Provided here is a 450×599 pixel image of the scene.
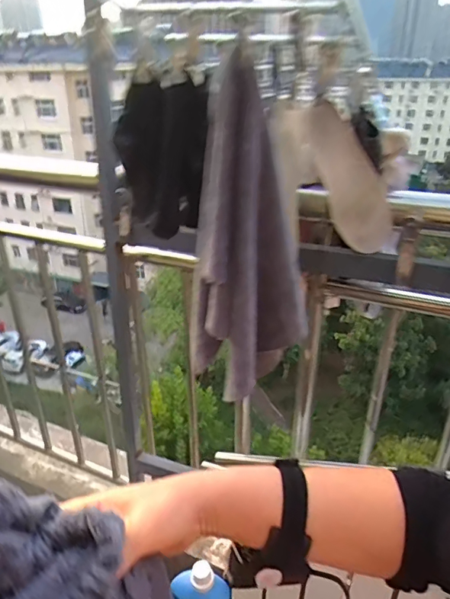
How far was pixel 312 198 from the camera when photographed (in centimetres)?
73.2

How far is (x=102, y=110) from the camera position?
77.2 centimetres

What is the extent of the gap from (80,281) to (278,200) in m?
0.70

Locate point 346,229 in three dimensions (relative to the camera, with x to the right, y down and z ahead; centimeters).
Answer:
(18.9, -10.8, 69.4)

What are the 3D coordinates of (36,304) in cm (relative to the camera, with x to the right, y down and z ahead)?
(-52.5, 1.4, 124.2)

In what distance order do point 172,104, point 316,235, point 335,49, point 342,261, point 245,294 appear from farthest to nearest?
1. point 316,235
2. point 342,261
3. point 172,104
4. point 245,294
5. point 335,49

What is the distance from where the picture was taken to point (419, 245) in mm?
649

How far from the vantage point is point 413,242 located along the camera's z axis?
64.9 centimetres

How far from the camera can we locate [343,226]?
0.69 m

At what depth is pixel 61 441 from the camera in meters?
1.62

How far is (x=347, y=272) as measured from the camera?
69.7cm

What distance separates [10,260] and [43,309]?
0.518ft

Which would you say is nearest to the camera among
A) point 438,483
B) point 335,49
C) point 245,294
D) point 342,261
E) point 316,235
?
point 438,483

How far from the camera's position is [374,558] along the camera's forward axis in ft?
1.19

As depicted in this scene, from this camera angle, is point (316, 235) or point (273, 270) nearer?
point (273, 270)

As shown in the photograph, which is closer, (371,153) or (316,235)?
(371,153)

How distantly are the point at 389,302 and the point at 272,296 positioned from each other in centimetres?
29.3

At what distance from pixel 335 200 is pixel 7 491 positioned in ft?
1.89

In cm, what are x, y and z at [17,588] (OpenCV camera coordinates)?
(-12.9, 18.0, 27.8)

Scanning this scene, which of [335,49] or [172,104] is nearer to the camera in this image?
[335,49]

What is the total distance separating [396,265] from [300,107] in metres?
0.27

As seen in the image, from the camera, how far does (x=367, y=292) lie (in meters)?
0.77

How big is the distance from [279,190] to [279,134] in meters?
0.19
